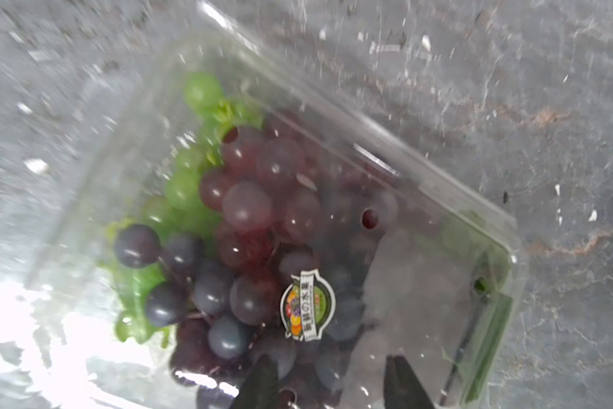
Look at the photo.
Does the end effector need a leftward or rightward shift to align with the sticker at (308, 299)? The answer is left.
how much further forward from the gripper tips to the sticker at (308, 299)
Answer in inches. 1.6 in more.
